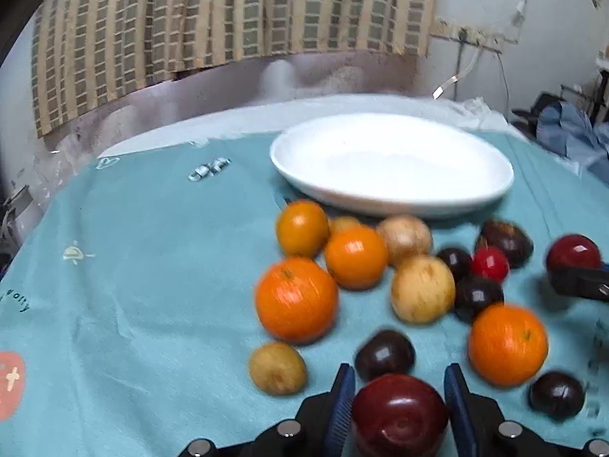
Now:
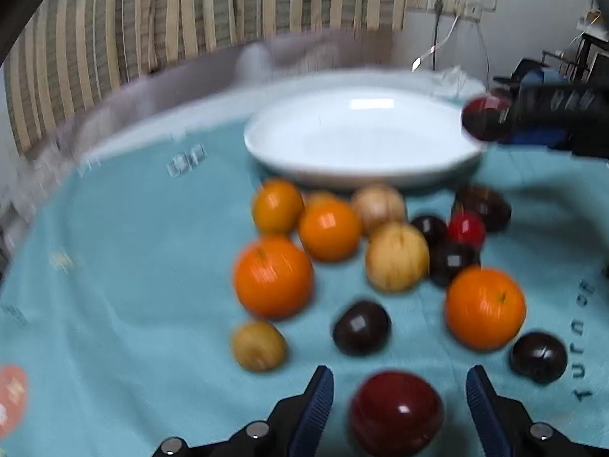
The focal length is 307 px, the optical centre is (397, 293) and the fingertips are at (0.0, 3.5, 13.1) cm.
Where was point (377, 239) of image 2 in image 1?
[404, 270]
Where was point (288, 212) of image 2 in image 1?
[314, 235]
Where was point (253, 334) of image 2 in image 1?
[273, 355]
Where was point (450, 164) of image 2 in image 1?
[478, 199]
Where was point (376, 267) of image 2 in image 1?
[402, 298]
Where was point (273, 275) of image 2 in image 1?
[298, 297]
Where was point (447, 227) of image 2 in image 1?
[472, 262]
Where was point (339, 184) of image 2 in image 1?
[363, 208]
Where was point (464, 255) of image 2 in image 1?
[488, 291]
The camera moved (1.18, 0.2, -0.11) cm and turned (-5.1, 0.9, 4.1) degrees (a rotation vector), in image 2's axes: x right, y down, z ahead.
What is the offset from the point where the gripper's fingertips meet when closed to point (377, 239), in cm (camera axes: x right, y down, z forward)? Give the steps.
Match in image 1: (404, 270)
Lens distortion: small
Corrected for the turn = (404, 270) rotated by (5.1, -0.9, -4.1) degrees = (397, 242)
Disparity in x = 397 - 377 = 20 px
Pixels from centre = 397 - 397 = 0 px
Depth = (focal length * move right - pixels from centre * move ahead) / disparity = (307 * 1.18 - 0 * (-0.11)) / 20 = (362.26 - 0) / 20 = 362.26 / 20 = 18.1 cm
Right of the camera = (x - centre x) * depth / focal length = (377 - 397) * 18.1 / 307 = -1.2 cm
Down from the camera = (y - centre y) * depth / focal length = (239 - 293) * 18.1 / 307 = -3.2 cm
From the fingertips = (right, down, depth) - fingertips = (-1.2, -3.2, 18.1) - (0.0, 3.5, 13.1) = (-1.2, -6.7, 5.0) cm
Between the fingers? no
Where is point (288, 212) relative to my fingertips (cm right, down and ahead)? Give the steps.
Match in image 1: (314, 235)
Lens distortion: too large to triangulate
Depth: about 19.1 cm
Right of the camera: about -7.3 cm
Down from the camera: about -5.4 cm
From the fingertips = (right, down, depth) - fingertips = (-7.3, -5.4, 19.1) - (0.0, 3.5, 13.1) = (-7.3, -8.9, 6.0) cm
Between the fingers? no
